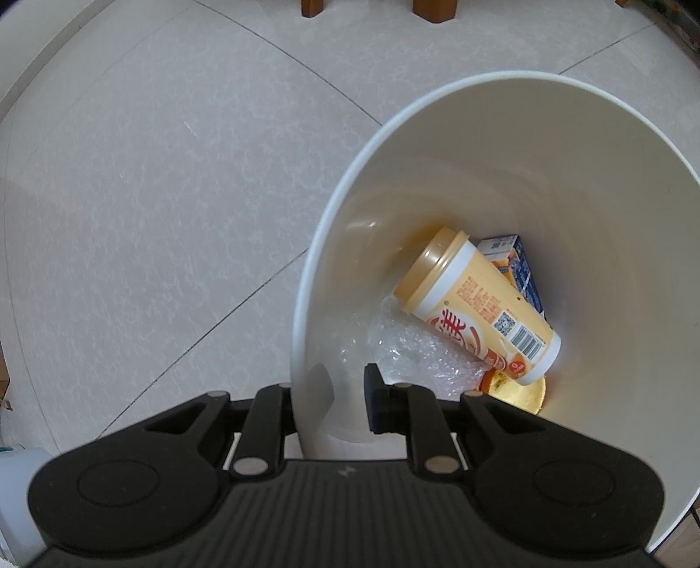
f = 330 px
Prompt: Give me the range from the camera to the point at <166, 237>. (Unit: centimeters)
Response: 42.9

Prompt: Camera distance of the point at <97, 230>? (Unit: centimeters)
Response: 45.2

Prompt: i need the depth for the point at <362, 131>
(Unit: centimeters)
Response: 42.7

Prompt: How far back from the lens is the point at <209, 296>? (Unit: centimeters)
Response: 40.3

